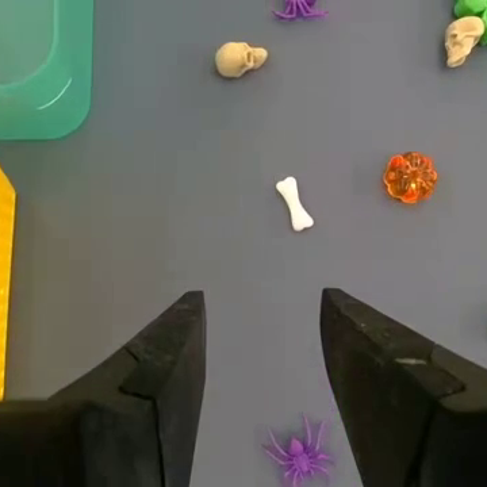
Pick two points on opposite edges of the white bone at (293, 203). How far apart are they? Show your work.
Physical size ≈ 2.4 cm
Endpoints: (283, 180), (304, 227)
Apparent size = √((304 - 283)² + (227 - 180)²) = 51 px
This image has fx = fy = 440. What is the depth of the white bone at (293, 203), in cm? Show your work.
Distance = focal length · physical size / apparent size = 440 · 2.4 / 51 = 20.7 cm
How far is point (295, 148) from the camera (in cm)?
21.1
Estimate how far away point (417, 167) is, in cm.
20.3
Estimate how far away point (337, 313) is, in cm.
9.2
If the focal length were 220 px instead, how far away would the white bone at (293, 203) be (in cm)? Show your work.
Distance = focal length · physical size / apparent size = 220 · 2.4 / 51 = 10.4 cm
